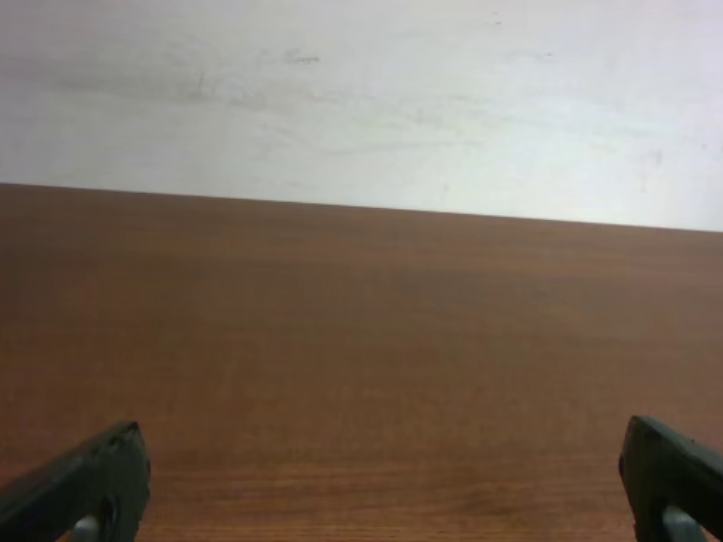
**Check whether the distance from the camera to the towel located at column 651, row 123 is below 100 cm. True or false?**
The camera can't see the towel from here.

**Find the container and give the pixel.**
I'd need a view that shows the container, and this one doesn't.

